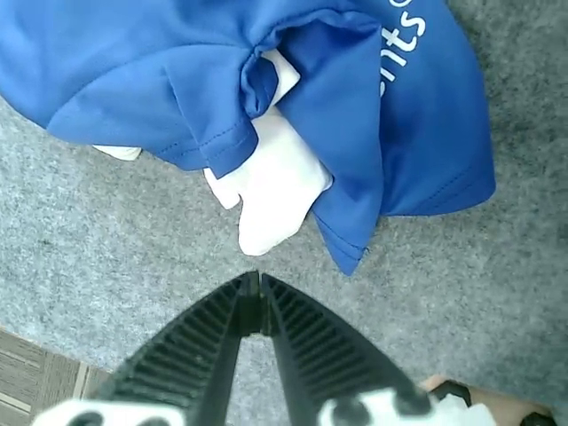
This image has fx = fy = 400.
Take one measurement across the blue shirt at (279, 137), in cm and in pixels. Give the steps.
Actual span: about 19.9 cm
Edge pixels: (57, 137), (490, 137)
Span in the image = 490 - 57 = 433 px
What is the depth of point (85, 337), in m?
0.285
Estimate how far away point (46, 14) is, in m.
0.162
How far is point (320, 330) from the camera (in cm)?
10.1
